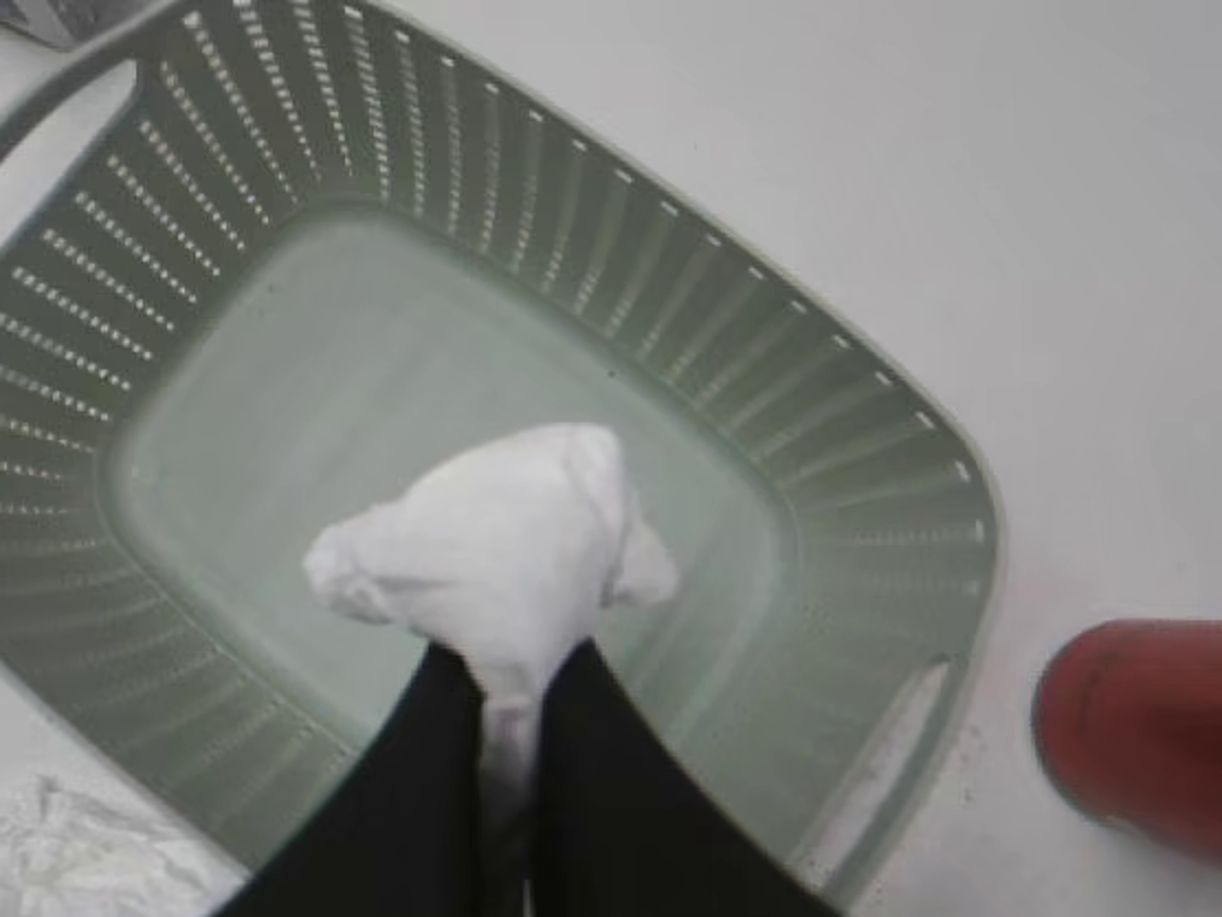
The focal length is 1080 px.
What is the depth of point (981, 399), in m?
0.302
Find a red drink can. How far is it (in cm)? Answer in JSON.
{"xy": [1135, 726], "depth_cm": 24.0}
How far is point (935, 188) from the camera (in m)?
0.313
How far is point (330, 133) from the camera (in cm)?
28.1
